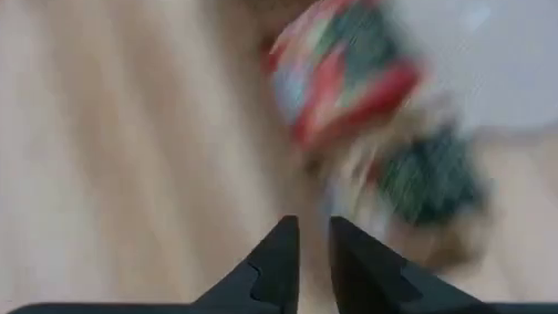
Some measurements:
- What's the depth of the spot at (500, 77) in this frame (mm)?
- 256 mm
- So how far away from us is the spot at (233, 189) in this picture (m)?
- 0.228 m
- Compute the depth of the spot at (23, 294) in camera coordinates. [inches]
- 7.9 in
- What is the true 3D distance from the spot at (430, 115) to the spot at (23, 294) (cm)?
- 24.3 cm
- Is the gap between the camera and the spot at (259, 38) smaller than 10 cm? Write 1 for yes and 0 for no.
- 0
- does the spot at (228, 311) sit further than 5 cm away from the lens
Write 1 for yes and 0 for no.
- 0
